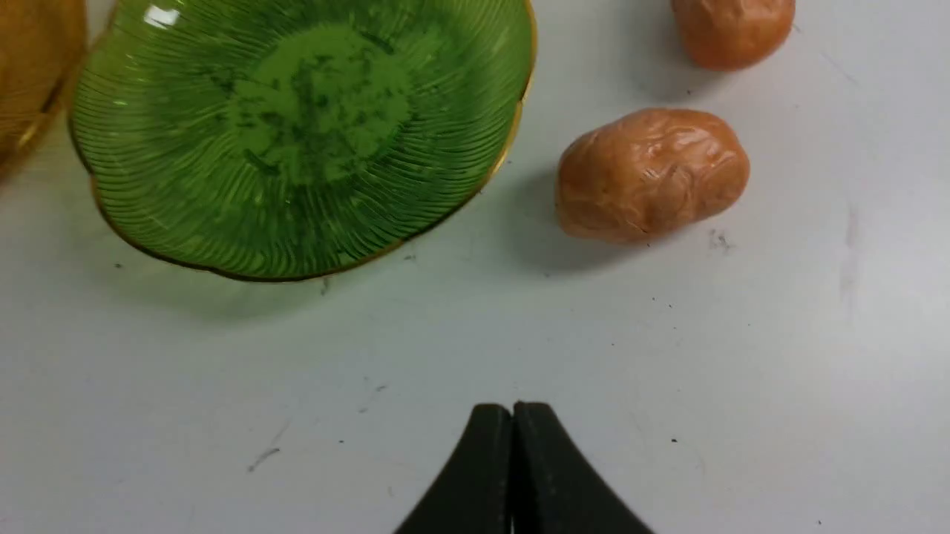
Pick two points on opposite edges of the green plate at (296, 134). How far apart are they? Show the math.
Physical size ≈ 22.9 cm
Opposite edges: (71, 140), (513, 140)
Size in pixels = 513 - 71 = 442 px
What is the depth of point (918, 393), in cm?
32.6
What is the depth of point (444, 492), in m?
0.085
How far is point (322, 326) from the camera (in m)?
0.354
